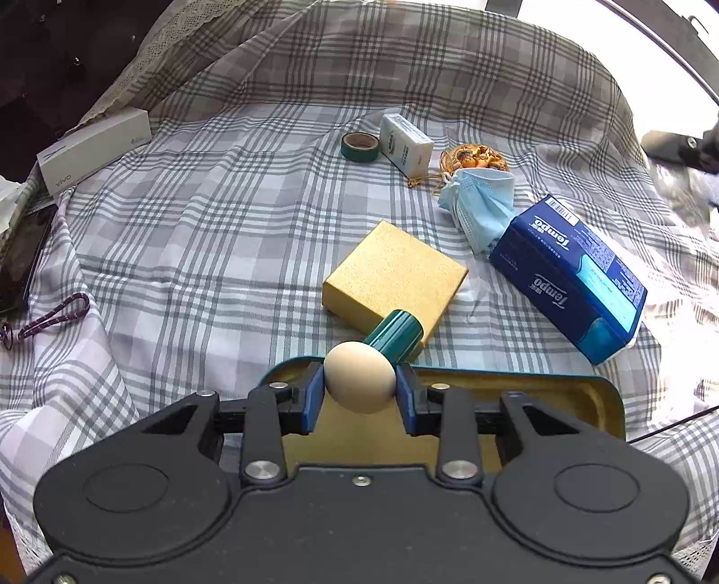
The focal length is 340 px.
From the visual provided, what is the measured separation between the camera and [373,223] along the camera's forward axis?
1.074 ft

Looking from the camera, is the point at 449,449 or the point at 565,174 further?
the point at 565,174

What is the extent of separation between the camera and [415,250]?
0.877 feet

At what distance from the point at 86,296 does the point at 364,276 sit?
0.243 metres

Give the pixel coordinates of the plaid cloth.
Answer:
[202, 234]

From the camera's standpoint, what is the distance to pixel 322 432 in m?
0.220

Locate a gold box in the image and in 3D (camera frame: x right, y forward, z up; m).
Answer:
[396, 279], at (0.025, 0.250, 0.011)

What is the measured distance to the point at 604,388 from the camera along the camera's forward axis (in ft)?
0.766

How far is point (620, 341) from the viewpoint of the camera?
22.7 cm

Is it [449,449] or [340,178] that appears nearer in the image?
[449,449]

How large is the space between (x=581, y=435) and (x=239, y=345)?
0.762ft

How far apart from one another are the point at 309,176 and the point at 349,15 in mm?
307

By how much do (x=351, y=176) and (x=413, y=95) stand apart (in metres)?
0.227

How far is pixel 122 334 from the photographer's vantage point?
23.0 cm

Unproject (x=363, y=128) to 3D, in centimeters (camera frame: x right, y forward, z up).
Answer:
(0.1, 42.5, 22.9)

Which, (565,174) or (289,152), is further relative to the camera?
(565,174)

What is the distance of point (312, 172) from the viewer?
1.152 ft

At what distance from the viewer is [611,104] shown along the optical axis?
42.7 centimetres

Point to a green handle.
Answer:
(394,335)

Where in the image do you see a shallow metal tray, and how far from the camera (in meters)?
(602,400), 0.240 meters

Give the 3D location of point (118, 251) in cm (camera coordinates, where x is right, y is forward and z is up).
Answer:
(-24.5, 27.0, 4.3)
